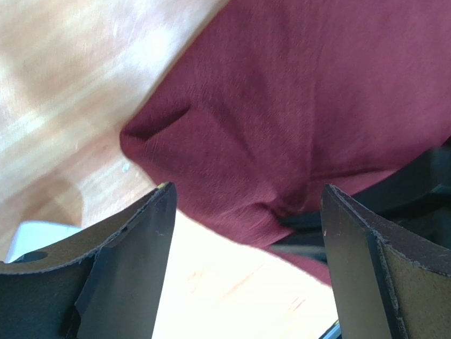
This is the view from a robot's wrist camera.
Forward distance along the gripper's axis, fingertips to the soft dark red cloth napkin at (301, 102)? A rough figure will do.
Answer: Around 8 centimeters forward.
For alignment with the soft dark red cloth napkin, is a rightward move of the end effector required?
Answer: yes
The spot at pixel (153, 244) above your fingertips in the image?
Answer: No.
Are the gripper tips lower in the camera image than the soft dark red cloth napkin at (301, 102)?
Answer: Yes.
